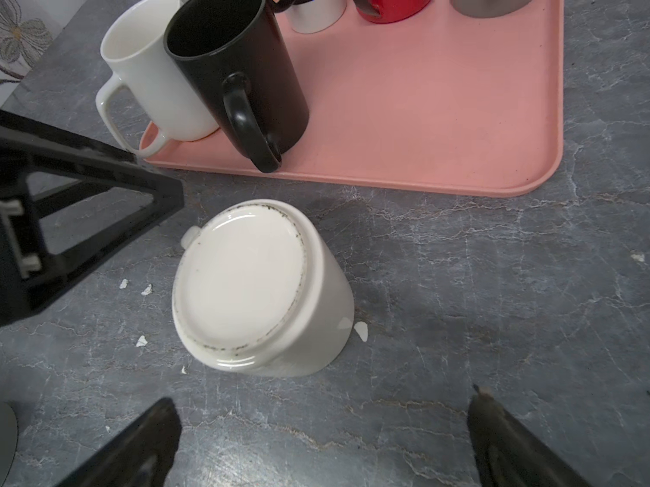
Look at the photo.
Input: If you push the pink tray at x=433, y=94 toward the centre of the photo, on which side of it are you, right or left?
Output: right
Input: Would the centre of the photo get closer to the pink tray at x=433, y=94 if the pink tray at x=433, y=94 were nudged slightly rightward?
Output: no
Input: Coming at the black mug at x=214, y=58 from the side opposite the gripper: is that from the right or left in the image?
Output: left
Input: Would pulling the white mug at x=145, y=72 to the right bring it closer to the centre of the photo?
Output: yes
